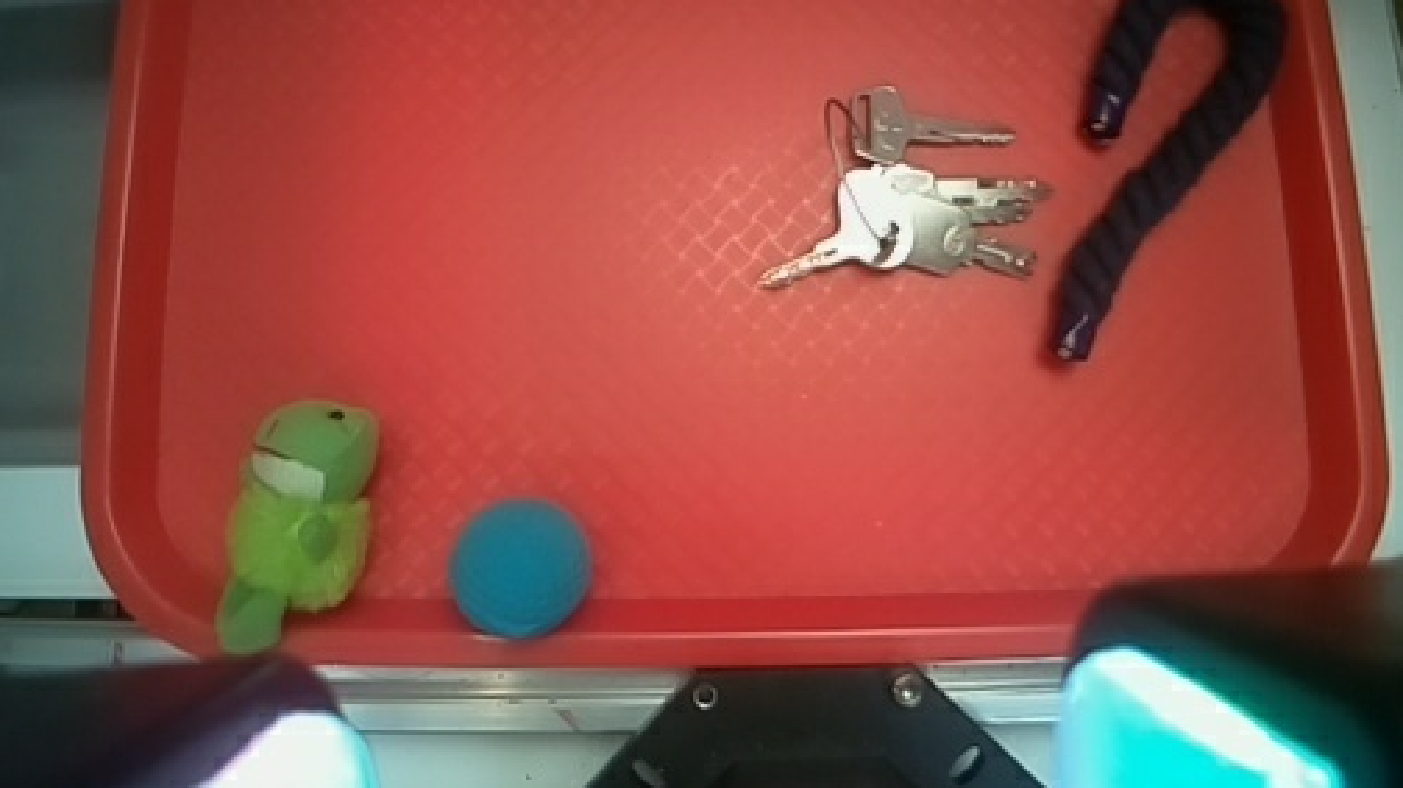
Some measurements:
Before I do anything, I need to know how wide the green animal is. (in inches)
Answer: 1.6
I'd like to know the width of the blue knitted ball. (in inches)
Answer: 1.7
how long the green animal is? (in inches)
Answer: 2.5
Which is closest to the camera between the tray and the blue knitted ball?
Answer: blue knitted ball
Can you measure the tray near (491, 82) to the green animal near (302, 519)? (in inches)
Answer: 6.3
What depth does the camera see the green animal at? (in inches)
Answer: 10.4
